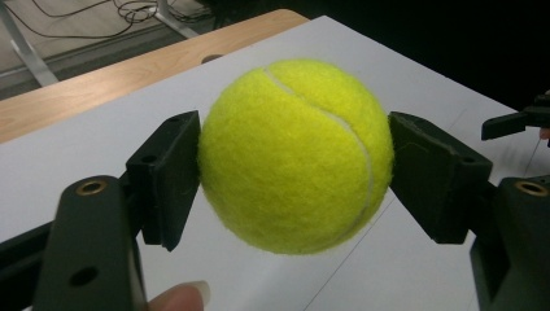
Question: Can you tell how far point (276, 12) is from the camera?
[1] 23 cm
[2] 37 cm
[3] 58 cm
[4] 15 cm
Answer: 3

Question: Depth-wise, which is further back, point (162, 274) or point (406, 169)?
[1] point (162, 274)
[2] point (406, 169)
Answer: 1

Question: How far is it from point (276, 12) over to point (513, 189)?
[1] 599 cm
[2] 60 cm
[3] 129 cm
[4] 278 cm
Answer: 2

Question: How far from point (459, 109) is point (162, 274)?
[1] 42 cm
[2] 78 cm
[3] 145 cm
[4] 23 cm
Answer: 1

Question: How far back from point (356, 204) is point (459, 109) along the optical axis?
[1] 31 cm
[2] 59 cm
Answer: 1

